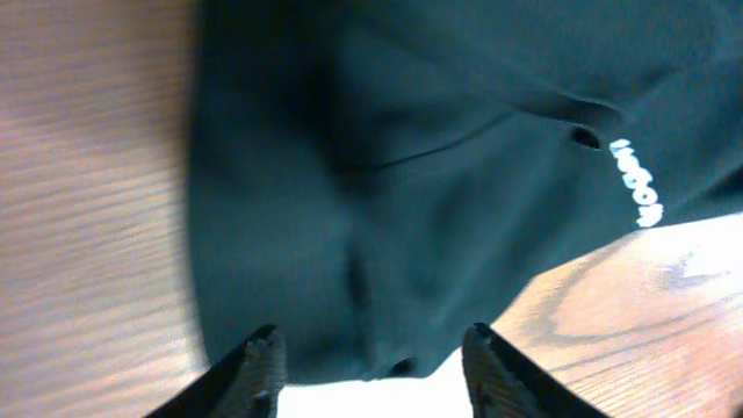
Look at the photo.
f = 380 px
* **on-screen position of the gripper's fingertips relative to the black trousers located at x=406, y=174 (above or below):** below
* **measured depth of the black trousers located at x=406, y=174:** 17 cm
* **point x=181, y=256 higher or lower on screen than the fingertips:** higher
